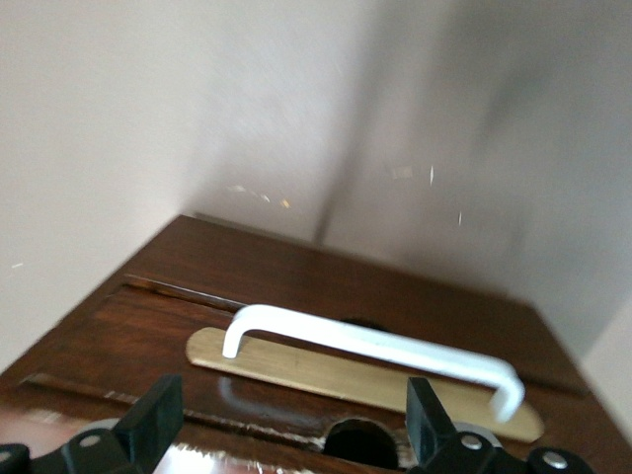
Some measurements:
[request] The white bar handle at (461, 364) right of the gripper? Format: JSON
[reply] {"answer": true}
